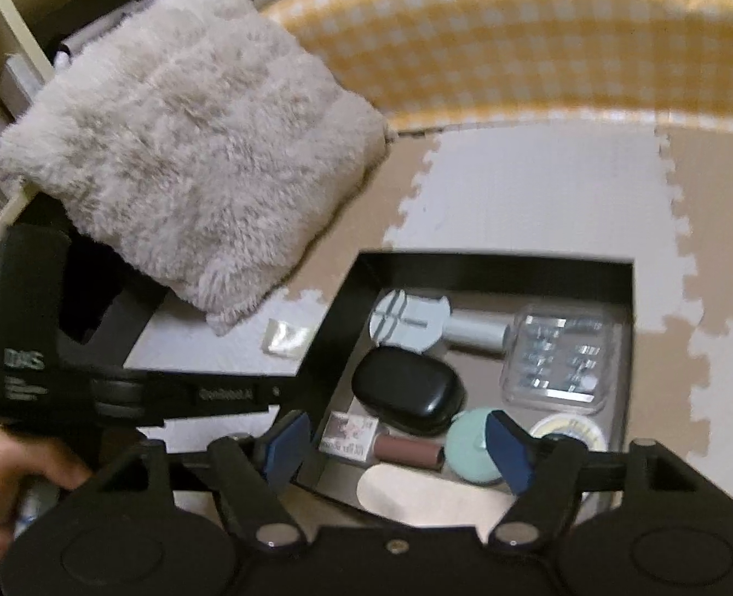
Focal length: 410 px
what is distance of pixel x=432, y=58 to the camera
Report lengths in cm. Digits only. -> 42.9
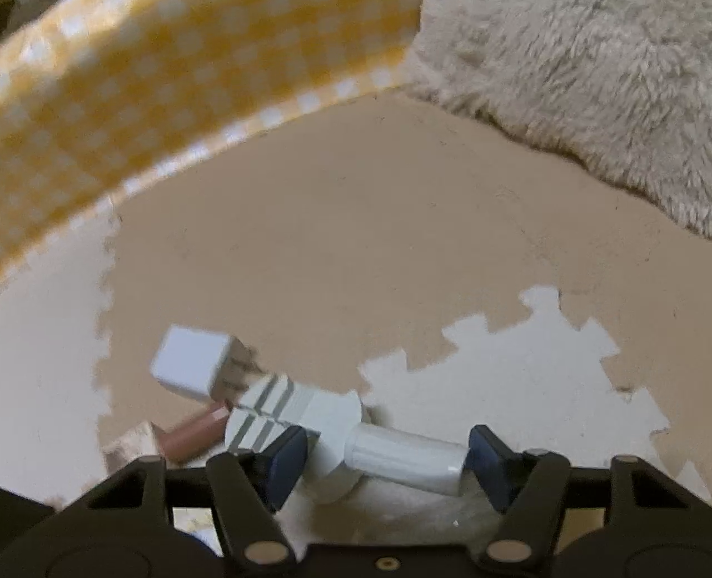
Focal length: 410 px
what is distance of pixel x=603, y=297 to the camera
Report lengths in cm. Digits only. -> 20.1
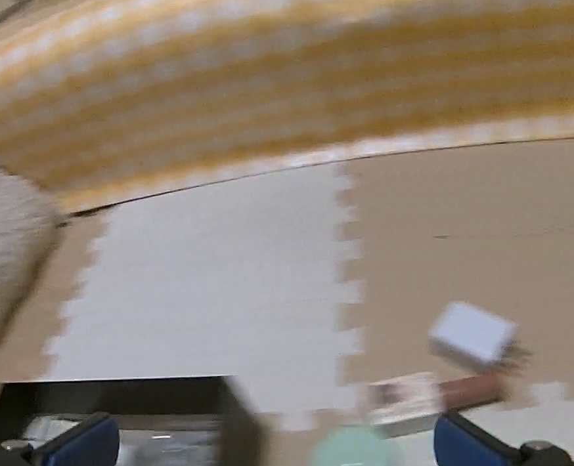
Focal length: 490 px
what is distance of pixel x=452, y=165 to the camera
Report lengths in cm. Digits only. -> 46.2
